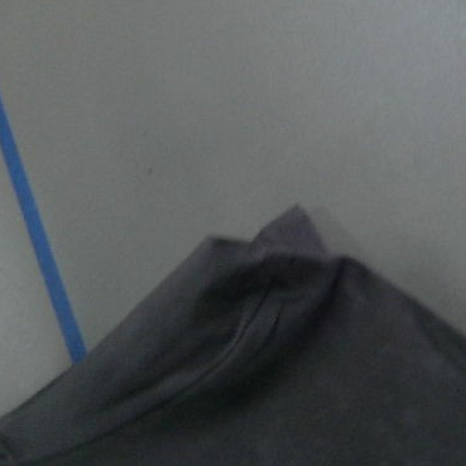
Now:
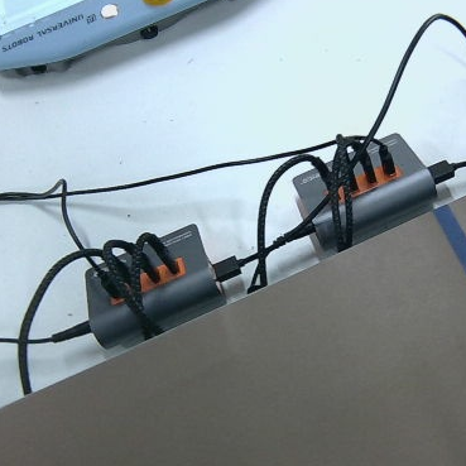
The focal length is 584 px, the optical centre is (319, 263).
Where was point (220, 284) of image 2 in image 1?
out of view
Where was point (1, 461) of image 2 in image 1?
out of view
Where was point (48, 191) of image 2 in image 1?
out of view
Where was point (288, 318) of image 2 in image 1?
out of view
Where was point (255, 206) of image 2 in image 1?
out of view
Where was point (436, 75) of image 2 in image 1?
out of view
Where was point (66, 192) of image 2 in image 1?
out of view
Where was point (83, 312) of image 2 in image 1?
out of view
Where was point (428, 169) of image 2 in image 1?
out of view
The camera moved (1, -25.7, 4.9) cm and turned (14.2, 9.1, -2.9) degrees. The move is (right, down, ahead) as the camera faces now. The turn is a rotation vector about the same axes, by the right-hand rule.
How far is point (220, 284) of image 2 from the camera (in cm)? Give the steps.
Same point in image 1: out of view, so can't triangulate
Estimated depth ≈ 42.8 cm
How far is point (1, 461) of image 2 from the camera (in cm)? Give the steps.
Same point in image 1: out of view, so can't triangulate
Estimated depth ≈ 31.0 cm
